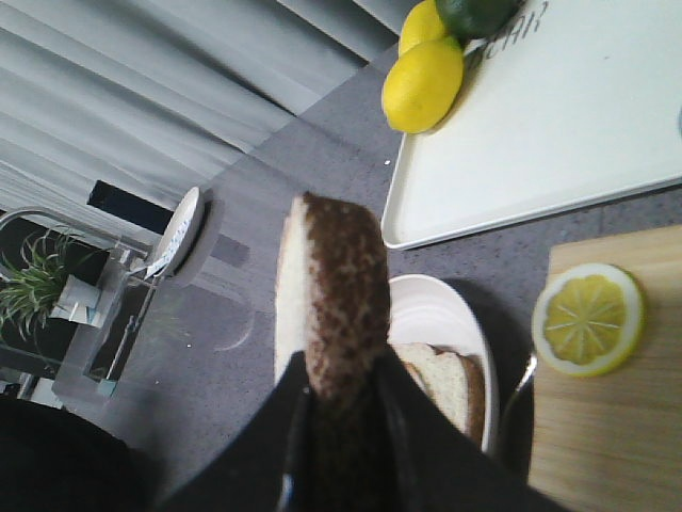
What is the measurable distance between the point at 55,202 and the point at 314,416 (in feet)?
5.683

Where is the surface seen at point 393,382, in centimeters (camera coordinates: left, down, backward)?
(-1.0, 2.5, -9.5)

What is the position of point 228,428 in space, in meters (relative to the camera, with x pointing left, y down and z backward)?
(0.120, 0.203, -0.581)

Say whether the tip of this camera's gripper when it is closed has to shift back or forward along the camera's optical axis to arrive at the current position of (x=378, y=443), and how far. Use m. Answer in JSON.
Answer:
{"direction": "back", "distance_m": 0.022}

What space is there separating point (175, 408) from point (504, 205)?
0.589m

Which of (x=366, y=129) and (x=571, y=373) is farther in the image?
(x=366, y=129)

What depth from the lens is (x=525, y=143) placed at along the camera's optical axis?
37.3 centimetres

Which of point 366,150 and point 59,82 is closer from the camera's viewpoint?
point 366,150

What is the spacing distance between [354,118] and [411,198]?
8.97 inches

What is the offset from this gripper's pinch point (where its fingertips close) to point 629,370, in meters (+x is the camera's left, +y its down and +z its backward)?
(-0.126, 0.024, -0.118)

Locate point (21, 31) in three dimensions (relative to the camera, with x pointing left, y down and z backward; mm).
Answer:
(491, -330, -821)

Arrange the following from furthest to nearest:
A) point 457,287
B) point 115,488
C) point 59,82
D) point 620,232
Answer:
point 59,82 > point 115,488 > point 457,287 > point 620,232

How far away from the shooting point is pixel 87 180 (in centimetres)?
139.8

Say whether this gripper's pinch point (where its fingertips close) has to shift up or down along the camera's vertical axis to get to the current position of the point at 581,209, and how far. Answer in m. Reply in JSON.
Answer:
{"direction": "up", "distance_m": 0.052}

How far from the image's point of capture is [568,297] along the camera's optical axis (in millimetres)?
271

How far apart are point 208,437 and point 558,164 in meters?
0.488

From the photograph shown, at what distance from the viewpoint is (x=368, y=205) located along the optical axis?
530mm

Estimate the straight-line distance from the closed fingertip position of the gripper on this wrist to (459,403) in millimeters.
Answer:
198

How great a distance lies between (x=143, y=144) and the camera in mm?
1132

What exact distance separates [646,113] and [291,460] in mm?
308

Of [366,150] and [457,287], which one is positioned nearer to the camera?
[457,287]

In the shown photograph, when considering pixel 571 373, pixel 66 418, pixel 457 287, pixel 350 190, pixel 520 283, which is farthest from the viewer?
pixel 66 418

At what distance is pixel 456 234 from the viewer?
382 mm

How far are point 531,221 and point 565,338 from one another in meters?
0.103

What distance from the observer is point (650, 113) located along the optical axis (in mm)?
297

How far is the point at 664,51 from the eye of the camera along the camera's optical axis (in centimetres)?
30.8

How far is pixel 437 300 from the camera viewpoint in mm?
358
